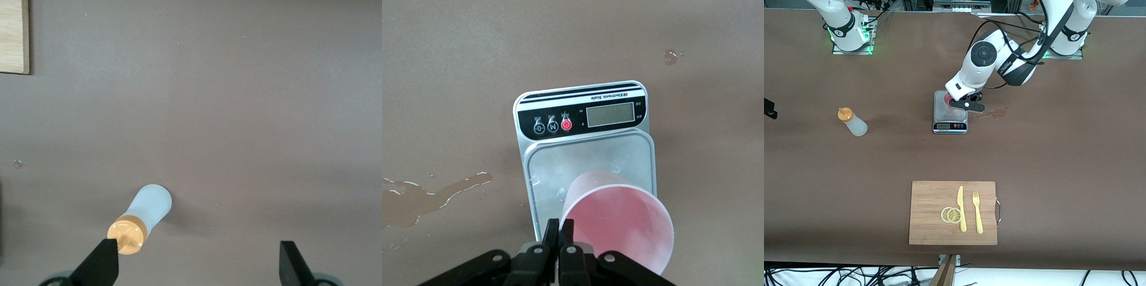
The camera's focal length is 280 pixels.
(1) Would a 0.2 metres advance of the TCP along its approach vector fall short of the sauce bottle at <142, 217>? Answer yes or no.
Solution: Yes.
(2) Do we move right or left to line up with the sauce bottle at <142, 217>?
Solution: My answer: left.
